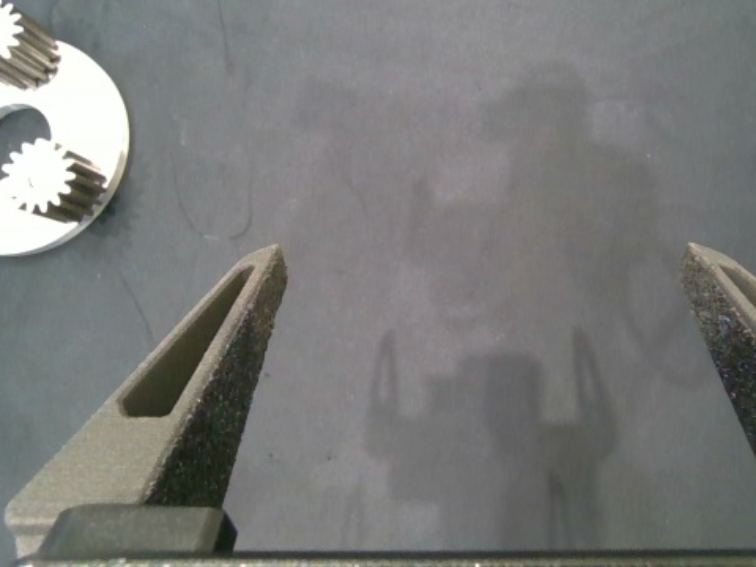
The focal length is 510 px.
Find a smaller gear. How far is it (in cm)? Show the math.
Position in the image: (52, 180)
Edges: (35, 213), (70, 151)
Size in pixels = √((70 − 35)² + (213 − 151)²) = 71 px
Real size ≈ 3.9 cm
Distance from the camera = focal length × real size ÷ size in pixels = 510 × 3.9 ÷ 71 = 28.0 cm
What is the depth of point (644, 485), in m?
0.268
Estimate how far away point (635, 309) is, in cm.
28.0
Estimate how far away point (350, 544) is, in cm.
27.6
